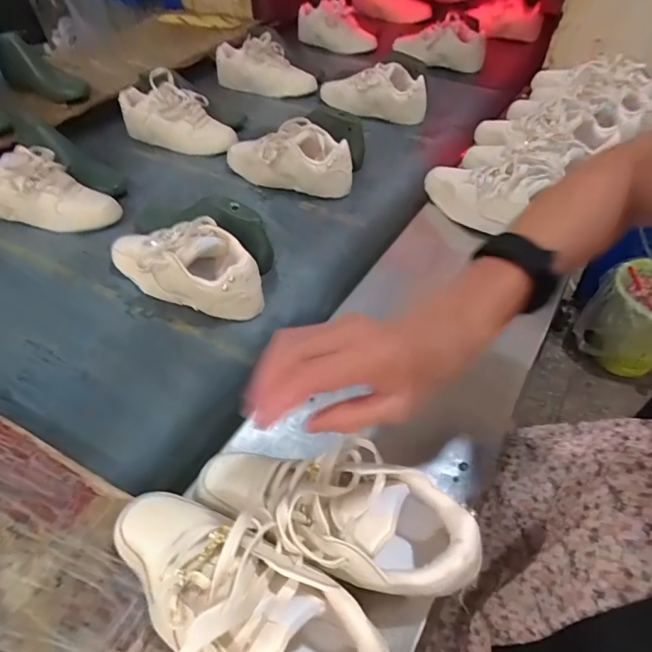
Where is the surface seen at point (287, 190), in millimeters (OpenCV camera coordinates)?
(-71, -253, 870)

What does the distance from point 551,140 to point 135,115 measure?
81.1cm

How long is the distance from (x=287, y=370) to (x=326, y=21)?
1606 millimetres

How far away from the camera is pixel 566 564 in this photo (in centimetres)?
33.1

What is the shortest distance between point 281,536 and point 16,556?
24.7 centimetres

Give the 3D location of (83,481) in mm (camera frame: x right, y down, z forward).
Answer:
(-229, 148, 418)

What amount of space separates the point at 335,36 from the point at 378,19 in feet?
1.859

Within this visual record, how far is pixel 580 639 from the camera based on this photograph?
1.055 ft

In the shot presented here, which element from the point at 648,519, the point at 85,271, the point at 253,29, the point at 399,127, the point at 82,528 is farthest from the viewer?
the point at 253,29

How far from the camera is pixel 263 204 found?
848mm

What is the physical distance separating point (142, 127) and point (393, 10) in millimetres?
1430

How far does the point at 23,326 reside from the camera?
640mm

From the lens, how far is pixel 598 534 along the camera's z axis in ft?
1.042

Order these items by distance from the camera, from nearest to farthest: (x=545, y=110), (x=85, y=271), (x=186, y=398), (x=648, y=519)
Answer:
(x=648, y=519), (x=186, y=398), (x=85, y=271), (x=545, y=110)

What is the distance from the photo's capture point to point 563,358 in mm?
1597

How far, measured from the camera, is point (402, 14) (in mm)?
1966

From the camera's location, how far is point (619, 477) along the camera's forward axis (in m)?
0.342

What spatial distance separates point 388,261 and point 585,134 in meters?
0.430

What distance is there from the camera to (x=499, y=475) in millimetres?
479

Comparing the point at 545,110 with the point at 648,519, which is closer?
the point at 648,519

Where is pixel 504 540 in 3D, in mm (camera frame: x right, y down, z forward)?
(187, 225, 450)

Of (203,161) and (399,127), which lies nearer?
(203,161)

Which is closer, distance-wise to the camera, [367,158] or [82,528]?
[82,528]
